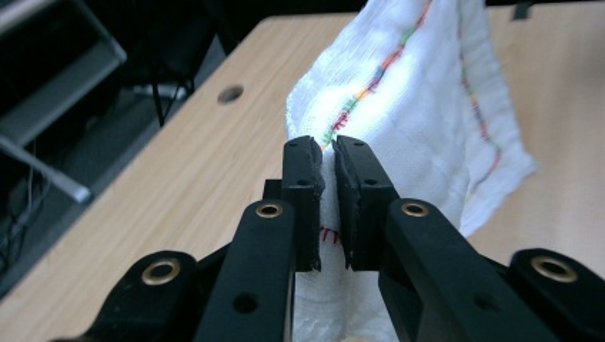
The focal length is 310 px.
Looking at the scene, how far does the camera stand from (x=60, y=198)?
1.572 meters

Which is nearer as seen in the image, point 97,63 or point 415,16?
point 415,16

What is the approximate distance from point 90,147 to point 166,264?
6.946 ft

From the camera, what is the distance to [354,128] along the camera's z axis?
12.4cm

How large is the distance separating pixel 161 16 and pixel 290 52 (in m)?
1.086

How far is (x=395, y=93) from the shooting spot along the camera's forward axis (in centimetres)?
13.0

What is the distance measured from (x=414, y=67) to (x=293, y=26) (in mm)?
550

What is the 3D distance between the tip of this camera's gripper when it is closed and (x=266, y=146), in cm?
32.0

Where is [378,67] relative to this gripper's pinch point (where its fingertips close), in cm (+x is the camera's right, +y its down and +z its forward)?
(2.5, -5.4, 3.0)

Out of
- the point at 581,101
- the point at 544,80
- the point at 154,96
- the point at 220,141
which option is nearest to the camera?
the point at 581,101

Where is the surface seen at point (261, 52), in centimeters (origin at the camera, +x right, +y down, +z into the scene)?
(-7.6, -23.1, 60.0)

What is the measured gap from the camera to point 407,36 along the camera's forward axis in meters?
0.153

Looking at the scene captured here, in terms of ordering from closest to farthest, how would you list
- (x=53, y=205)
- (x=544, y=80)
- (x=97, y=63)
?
(x=544, y=80) → (x=53, y=205) → (x=97, y=63)

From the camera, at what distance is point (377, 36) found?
151 millimetres

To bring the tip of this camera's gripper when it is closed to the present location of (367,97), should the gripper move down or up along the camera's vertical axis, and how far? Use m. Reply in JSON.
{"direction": "up", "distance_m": 0.038}

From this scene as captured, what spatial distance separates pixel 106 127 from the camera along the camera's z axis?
188.5cm

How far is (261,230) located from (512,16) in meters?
0.552

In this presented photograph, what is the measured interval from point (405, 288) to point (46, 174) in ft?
6.642

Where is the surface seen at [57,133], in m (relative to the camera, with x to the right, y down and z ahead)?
(-1.445, -0.222, 1.819)

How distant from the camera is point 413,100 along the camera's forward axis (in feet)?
0.442

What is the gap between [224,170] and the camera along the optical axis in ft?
1.372

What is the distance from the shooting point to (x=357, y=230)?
8.4 cm

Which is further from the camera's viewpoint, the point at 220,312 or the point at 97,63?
the point at 97,63

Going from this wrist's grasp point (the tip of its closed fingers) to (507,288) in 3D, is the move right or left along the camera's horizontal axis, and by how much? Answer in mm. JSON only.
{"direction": "right", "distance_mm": 24}

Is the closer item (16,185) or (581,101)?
(581,101)

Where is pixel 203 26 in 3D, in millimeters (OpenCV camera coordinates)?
(-394, -582, 1239)

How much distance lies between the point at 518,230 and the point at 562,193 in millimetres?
56
